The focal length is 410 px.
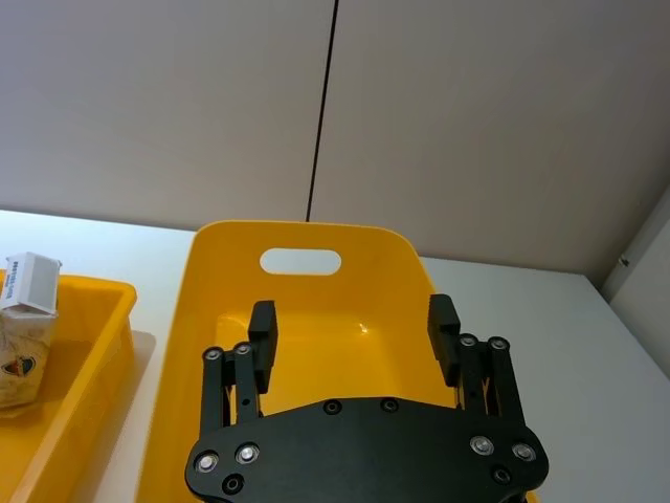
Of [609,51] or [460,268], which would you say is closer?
[609,51]

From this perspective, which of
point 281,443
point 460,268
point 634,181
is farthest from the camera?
point 460,268

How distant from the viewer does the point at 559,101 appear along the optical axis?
1.400 feet

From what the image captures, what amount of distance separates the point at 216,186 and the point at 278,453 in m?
0.451

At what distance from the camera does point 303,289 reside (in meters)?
0.413

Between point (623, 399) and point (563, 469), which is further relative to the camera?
point (623, 399)

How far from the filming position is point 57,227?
1.628ft

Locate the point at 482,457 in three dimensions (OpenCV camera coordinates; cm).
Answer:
(3.6, 5.2, 10.2)

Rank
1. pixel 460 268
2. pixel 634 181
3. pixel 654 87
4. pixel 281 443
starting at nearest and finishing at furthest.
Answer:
1. pixel 281 443
2. pixel 654 87
3. pixel 634 181
4. pixel 460 268

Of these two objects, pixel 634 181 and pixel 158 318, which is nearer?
pixel 158 318

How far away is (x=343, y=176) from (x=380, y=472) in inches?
17.15

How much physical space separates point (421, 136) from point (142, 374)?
0.378 meters

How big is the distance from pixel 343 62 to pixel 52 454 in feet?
1.320

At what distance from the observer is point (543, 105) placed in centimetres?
43.2

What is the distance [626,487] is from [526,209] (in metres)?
0.308

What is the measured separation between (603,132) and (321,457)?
1.607 ft

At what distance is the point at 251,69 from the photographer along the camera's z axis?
426 mm

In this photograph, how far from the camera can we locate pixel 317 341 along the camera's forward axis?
42.4 cm

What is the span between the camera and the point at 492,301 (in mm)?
553

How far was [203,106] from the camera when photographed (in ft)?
1.476

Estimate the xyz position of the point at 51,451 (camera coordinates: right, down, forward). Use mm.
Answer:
(-169, 119, 242)

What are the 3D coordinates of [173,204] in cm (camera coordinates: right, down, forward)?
(-21.1, -5.9, 53.0)

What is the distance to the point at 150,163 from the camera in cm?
49.2
